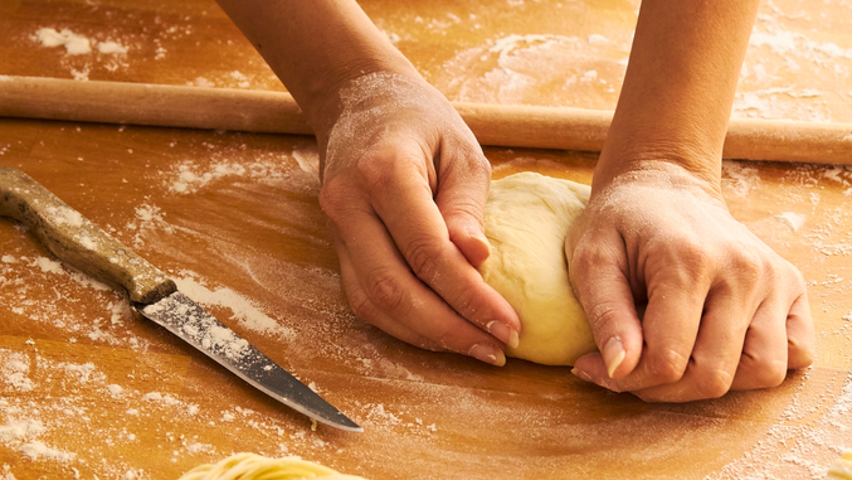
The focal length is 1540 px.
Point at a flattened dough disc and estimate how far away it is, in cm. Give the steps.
Location: (538, 265)
Edge pixels: (521, 174), (555, 365)
Size in pixels = sqrt((555 - 521)^2 + (365 - 174)^2) = 194 px
Real size ≈ 9.2 cm
Depth = focal length * real size / size in pixels = 1540 * 9.2 / 194 = 73.0 cm
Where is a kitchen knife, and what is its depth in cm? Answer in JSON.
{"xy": [147, 290], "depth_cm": 72.2}
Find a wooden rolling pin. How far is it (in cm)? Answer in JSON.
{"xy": [485, 120], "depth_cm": 83.7}
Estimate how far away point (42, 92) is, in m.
0.825
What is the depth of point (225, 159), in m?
0.828
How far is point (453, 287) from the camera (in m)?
0.713
